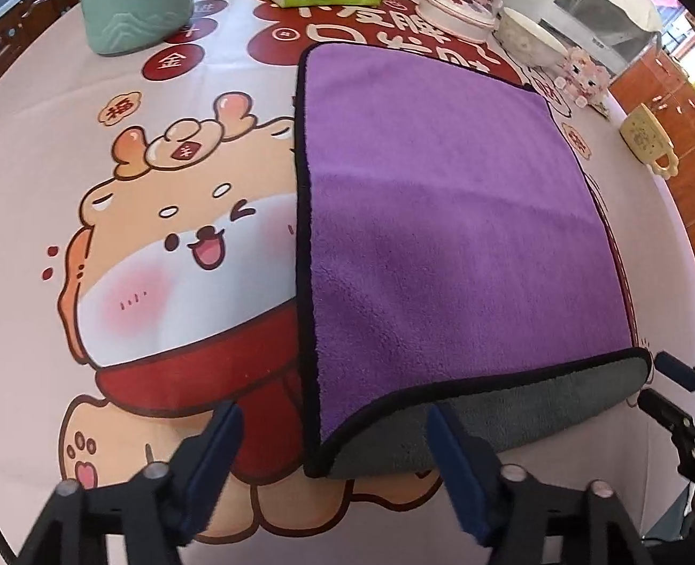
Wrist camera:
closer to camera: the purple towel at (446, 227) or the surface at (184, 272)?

The surface at (184, 272), I think.

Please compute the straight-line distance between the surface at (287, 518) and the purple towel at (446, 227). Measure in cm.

Roughly 18.3cm.

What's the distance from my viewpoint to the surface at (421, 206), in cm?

About 19.5cm from the camera.

